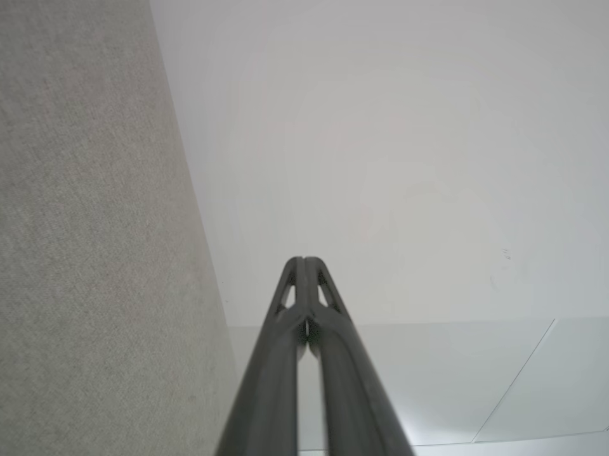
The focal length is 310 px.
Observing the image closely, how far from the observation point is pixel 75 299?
0.189 meters

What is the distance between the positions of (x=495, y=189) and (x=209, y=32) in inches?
20.95

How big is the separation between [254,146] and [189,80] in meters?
0.143

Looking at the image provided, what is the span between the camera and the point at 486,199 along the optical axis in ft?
1.815

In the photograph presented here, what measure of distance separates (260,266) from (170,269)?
0.379 m

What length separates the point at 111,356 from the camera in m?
0.222

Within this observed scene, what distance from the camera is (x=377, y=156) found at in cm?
53.4

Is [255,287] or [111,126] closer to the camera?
[111,126]

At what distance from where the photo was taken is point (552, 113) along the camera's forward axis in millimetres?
459

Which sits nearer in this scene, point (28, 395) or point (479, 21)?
point (28, 395)

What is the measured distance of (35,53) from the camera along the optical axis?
15.9 cm

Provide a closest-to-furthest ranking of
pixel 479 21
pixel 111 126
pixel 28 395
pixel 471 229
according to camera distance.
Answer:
pixel 28 395 → pixel 111 126 → pixel 479 21 → pixel 471 229

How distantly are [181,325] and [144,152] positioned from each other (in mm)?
184

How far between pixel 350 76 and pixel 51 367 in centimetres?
48.2

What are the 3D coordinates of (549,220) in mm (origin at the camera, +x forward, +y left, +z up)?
(565, -454, 14)

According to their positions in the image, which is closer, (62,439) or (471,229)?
(62,439)

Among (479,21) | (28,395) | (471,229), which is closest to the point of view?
(28,395)

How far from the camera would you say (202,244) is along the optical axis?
424 millimetres

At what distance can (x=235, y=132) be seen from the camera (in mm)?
529

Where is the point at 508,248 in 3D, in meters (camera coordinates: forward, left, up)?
(0.613, -0.405, -0.041)

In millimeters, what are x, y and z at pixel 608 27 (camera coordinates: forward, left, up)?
(396, -421, 278)

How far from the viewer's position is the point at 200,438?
1.290 feet

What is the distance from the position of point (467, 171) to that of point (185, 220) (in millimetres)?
456
